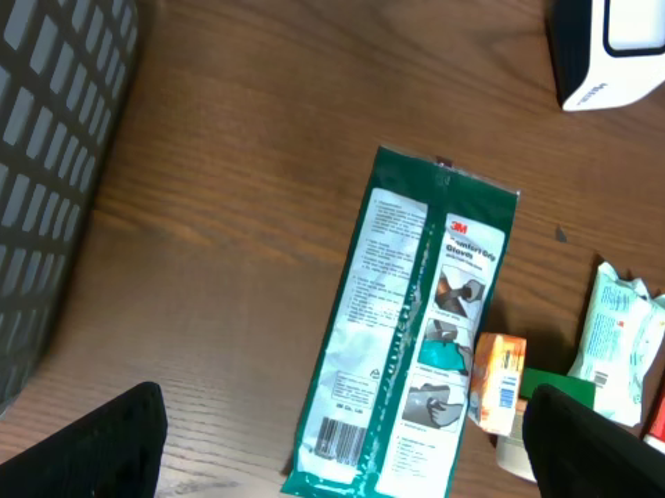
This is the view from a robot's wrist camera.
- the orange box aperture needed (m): 0.036
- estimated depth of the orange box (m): 0.350
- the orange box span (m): 0.074
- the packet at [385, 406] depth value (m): 0.366
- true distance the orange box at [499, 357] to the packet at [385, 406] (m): 0.098
